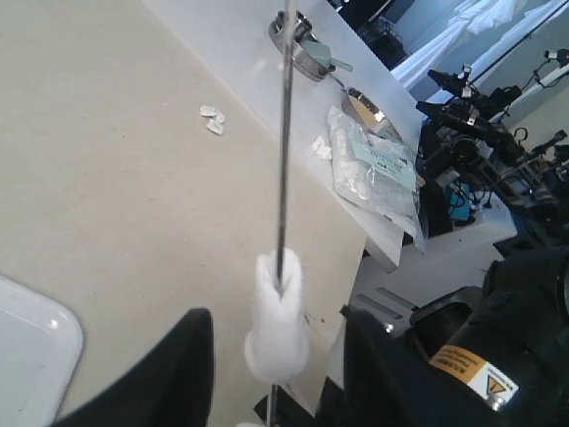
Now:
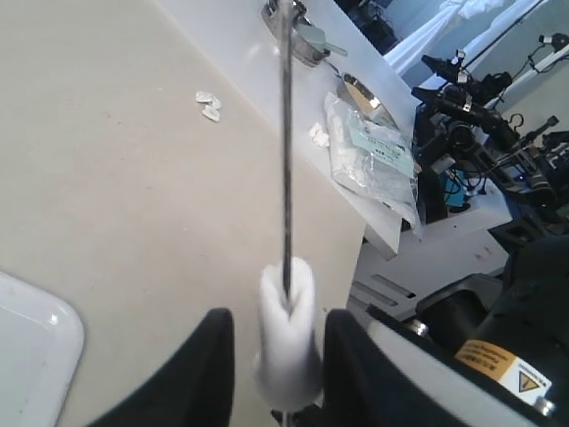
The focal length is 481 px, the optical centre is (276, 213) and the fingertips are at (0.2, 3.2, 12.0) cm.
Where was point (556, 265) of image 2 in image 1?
[529, 276]
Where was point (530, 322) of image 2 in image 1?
[502, 330]
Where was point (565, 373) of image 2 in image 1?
[532, 378]
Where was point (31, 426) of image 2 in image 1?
[29, 424]
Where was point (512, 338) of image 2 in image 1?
[484, 344]
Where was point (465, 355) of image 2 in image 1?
[438, 359]
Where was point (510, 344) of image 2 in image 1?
[482, 350]
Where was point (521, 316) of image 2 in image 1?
[494, 324]
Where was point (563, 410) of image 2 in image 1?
[527, 414]
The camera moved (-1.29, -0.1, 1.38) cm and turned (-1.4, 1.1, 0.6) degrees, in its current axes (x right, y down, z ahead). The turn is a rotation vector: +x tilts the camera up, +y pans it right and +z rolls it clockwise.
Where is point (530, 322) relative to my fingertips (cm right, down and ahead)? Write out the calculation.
Same point in image 1: (502, 330)
Lens distortion: small
With the camera's turn undone = (502, 330) rotated by (1.4, -1.1, -0.6) degrees = (491, 314)
Disparity in x = 491 - 530 = -39 px
Pixels from centre = 491 - 276 = 215 px
Depth = (focal length * move right - pixels from centre * move ahead) / disparity = (481 * (-1.29) - 215 * 1.38) / (-39) = (-620.49 - 296.7) / (-39) = -917.19 / (-39) = 23.5 cm
Right of the camera ≈ 12.2 cm
Down from the camera ≈ 5.3 cm
From the fingertips = (right, down, depth) - fingertips = (12.2, 5.3, 23.5) - (0.2, 3.2, 12.0) = (12.0, 2.1, 11.5) cm
Would the fingertips close on that exact spot? no
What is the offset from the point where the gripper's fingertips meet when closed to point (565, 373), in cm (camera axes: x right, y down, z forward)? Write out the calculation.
Same point in image 1: (532, 378)
Lens distortion: small
With the camera's turn undone = (532, 378) rotated by (1.4, -1.1, -0.6) degrees = (520, 361)
Disparity in x = 520 - 565 = -45 px
Pixels from centre = 520 - 276 = 244 px
Depth = (focal length * move right - pixels from centre * move ahead) / disparity = (481 * (-1.29) - 244 * 1.38) / (-45) = (-620.49 - 336.72) / (-45) = -957.21 / (-45) = 21.3 cm
Right of the camera ≈ 12.6 cm
Down from the camera ≈ 7.0 cm
From the fingertips = (right, down, depth) - fingertips = (12.6, 7.0, 21.3) - (0.2, 3.2, 12.0) = (12.4, 3.8, 9.3) cm
Would the fingertips close on that exact spot? no
